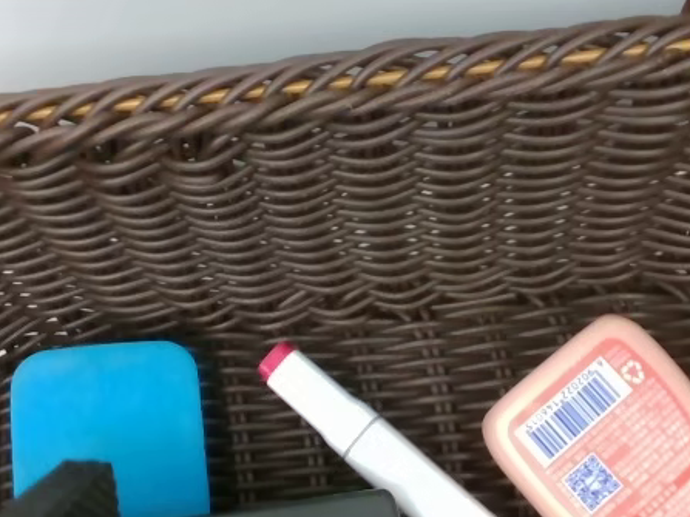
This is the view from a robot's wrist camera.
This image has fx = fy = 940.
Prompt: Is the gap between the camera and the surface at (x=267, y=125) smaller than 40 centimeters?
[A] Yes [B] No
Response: A

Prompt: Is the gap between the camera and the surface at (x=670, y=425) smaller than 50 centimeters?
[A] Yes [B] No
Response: A

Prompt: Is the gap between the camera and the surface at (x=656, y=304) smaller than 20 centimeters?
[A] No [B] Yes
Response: A

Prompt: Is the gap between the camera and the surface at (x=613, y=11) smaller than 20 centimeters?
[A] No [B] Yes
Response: A

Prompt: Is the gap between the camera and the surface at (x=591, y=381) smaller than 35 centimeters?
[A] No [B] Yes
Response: B

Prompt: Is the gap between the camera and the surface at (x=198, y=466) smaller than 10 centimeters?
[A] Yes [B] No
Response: B

